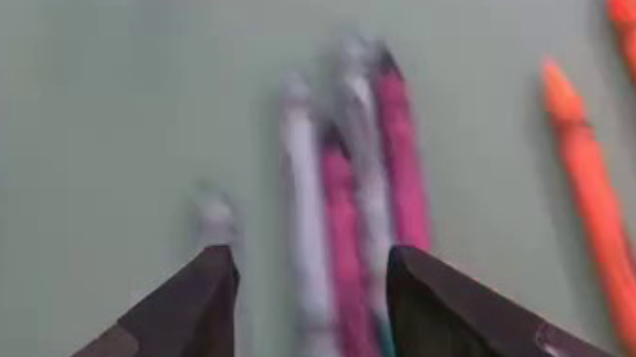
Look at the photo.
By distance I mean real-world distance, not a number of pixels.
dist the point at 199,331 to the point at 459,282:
3.9cm
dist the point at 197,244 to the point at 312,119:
4.5cm
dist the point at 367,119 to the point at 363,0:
4.2cm
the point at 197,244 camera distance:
15.6cm
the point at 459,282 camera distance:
9.1cm
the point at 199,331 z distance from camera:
7.3cm
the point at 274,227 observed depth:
15.9cm
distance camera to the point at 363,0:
18.3cm
